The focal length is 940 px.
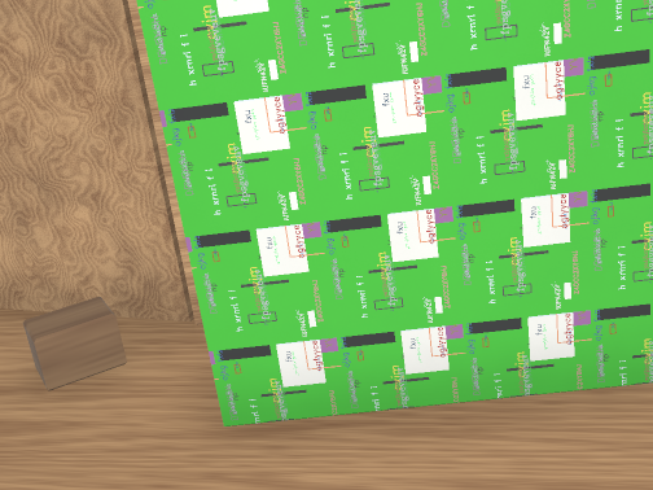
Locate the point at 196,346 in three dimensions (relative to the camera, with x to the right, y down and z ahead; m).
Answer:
(-0.070, 0.055, 0.509)

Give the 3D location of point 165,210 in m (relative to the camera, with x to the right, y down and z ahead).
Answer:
(-0.087, -0.019, 0.511)

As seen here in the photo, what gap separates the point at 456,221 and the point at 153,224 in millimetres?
196

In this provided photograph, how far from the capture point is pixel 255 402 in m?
0.427

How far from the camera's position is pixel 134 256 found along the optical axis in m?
0.532

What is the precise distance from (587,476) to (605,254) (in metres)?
0.091

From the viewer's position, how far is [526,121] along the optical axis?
37.3 cm

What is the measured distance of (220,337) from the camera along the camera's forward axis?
41.5 centimetres

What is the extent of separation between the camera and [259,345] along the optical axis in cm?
41.6

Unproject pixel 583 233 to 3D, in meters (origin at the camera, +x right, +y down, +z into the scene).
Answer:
(0.107, -0.005, 0.392)

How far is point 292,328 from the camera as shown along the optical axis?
0.412 metres

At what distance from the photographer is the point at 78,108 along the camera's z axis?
19.82 inches

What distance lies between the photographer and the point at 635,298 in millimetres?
403

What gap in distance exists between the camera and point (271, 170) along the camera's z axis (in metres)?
0.383
